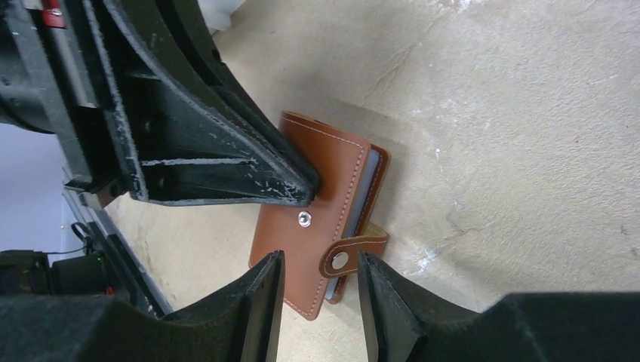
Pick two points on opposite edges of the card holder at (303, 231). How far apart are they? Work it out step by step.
Real span ≈ 10.6 cm
Edges: (302, 315), (345, 132)
Apparent span = √((345 - 302)² + (315 - 132)²) = 188 px
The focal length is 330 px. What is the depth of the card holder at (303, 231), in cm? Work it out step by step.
Depth = focal length × real span / apparent span = 330 × 10.6 / 188 = 18.6 cm
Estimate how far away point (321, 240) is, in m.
0.177
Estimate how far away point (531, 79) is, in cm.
13.1
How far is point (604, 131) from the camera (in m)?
0.118
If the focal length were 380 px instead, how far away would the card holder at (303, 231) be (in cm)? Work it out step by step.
Depth = focal length × real span / apparent span = 380 × 10.6 / 188 = 21.4 cm
